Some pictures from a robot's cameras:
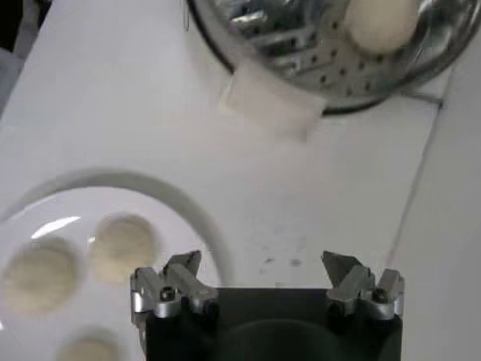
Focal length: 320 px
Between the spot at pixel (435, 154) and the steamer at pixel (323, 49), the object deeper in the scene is the spot at pixel (435, 154).
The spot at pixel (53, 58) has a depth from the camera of 0.431 m.
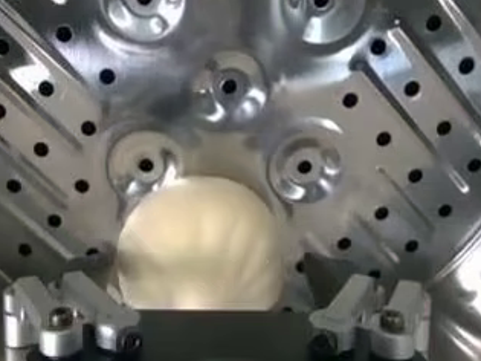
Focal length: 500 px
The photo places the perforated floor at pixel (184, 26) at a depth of 0.202 m.
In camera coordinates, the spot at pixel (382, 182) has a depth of 0.241 m.
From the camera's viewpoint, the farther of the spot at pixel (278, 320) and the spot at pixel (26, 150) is the spot at pixel (26, 150).
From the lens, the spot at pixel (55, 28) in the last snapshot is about 0.196 m away.
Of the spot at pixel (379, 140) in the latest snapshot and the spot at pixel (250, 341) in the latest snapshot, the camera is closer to the spot at pixel (250, 341) in the latest snapshot.
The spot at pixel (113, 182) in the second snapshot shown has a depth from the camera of 0.227 m.
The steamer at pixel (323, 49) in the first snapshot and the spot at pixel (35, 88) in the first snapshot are 0.371 m apart.
